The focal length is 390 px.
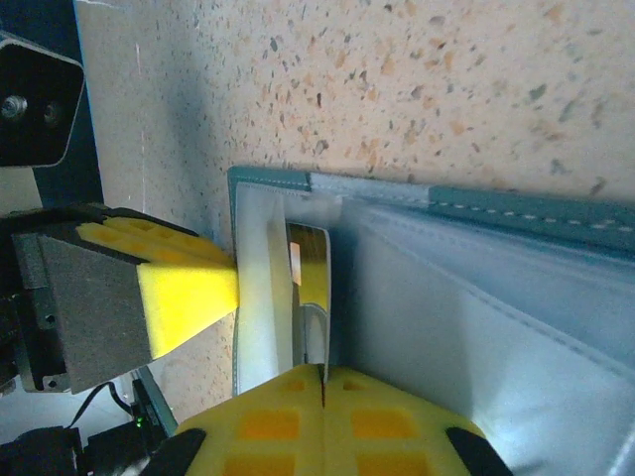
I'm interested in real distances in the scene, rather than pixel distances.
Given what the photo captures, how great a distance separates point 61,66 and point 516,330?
0.560 ft

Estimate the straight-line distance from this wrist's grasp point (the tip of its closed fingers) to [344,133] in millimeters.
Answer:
61

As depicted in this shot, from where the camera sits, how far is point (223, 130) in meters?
0.156

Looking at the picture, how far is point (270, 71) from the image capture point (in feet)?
0.393

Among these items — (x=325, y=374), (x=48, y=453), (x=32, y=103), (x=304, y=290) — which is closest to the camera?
(x=325, y=374)

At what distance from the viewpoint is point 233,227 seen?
158 mm

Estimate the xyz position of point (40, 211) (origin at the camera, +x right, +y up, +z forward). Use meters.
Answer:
(-0.107, 0.012, 0.148)

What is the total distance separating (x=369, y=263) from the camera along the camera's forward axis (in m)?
0.092

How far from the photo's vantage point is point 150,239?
5.95 inches

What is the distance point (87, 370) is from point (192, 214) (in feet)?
0.312

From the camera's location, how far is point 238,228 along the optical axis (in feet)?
0.501

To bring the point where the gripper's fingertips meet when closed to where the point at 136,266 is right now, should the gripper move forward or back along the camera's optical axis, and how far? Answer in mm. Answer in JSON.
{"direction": "forward", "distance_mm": 33}

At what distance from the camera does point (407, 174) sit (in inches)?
3.16

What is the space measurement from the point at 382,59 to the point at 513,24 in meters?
0.028

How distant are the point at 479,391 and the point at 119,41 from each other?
35.5 centimetres

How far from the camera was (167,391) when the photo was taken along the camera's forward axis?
14.12 inches

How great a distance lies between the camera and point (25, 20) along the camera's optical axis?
22.68 inches

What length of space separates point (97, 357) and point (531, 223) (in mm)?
139

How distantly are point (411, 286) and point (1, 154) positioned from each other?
14.5cm

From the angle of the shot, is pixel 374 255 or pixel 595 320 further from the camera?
pixel 374 255

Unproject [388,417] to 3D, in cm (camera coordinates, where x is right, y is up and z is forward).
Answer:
(1.2, -3.1, 6.9)

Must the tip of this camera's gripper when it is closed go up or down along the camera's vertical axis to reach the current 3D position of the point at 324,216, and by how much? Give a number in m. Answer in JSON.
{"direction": "up", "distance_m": 0.041}

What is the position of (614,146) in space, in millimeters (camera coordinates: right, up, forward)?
(39, 13, 50)

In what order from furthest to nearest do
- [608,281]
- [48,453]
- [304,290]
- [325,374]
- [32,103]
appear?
[48,453]
[32,103]
[304,290]
[325,374]
[608,281]

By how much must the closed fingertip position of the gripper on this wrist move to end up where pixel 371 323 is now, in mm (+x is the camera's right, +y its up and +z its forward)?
(11, 15, 1)

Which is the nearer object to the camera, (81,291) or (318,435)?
(318,435)

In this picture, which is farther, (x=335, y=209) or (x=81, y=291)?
(x=81, y=291)
